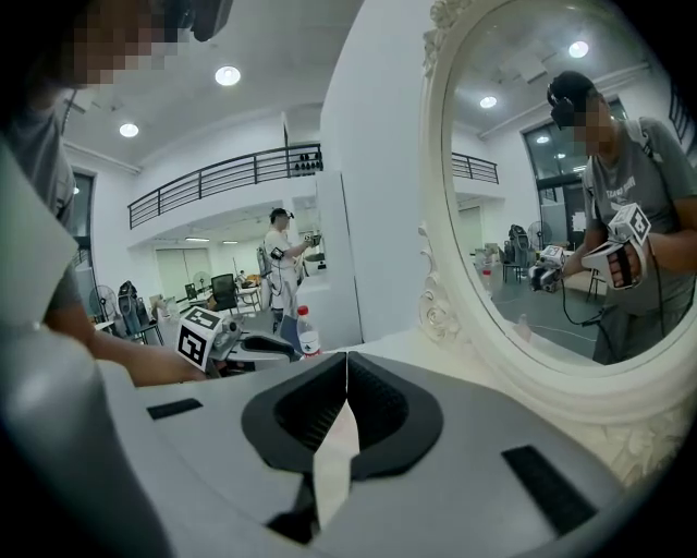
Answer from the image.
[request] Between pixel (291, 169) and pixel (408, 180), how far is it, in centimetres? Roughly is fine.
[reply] 388 centimetres
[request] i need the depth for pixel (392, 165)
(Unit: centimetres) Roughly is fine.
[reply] 47 centimetres
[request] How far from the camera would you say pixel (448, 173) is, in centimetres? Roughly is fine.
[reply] 29 centimetres
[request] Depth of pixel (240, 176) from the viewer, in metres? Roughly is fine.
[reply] 3.08 metres
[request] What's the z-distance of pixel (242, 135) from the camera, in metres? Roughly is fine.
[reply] 2.99 metres
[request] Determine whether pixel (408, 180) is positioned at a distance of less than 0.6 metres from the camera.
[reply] yes
